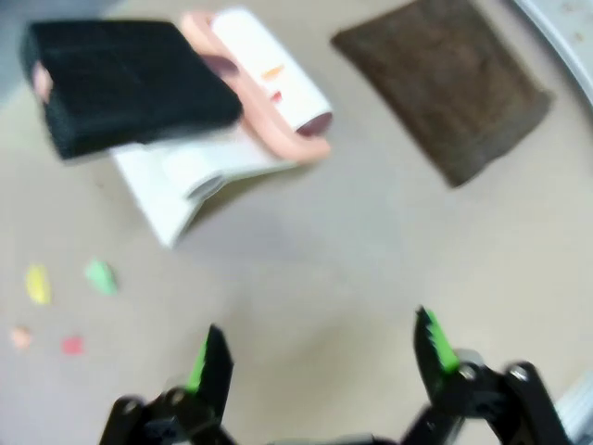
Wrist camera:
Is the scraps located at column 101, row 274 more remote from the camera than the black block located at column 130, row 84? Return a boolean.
True
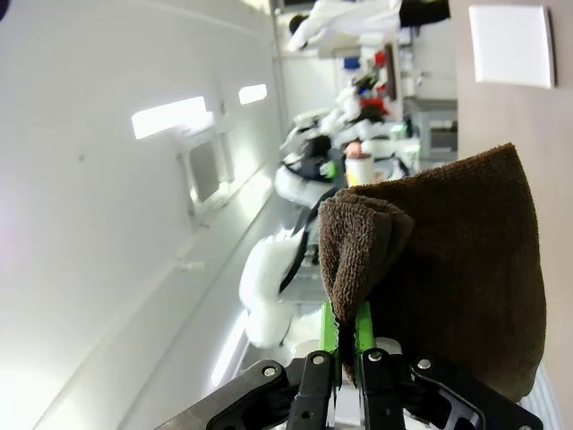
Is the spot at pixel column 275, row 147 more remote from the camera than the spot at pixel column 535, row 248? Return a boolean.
True
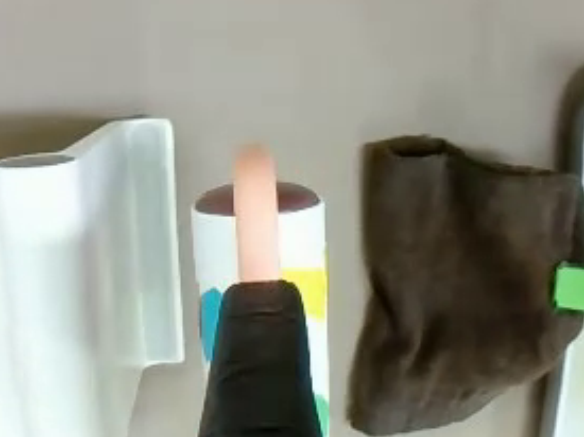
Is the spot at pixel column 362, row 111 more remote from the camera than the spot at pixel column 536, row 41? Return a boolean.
False
